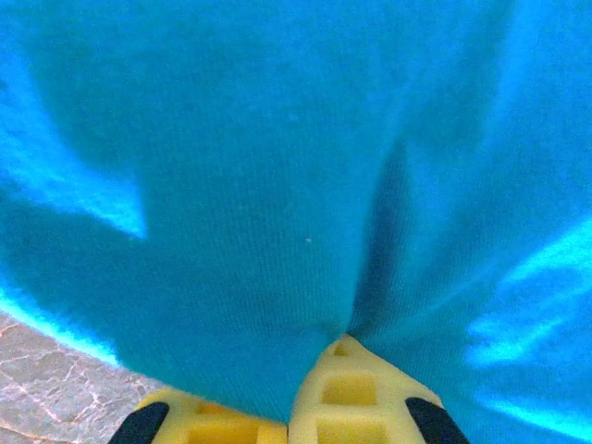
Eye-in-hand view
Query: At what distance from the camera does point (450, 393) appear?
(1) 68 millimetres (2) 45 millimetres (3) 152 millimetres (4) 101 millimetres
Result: (4)
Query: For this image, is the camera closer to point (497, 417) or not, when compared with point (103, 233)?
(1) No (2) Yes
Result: (1)
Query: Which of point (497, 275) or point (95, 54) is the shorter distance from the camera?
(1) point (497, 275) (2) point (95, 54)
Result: (2)
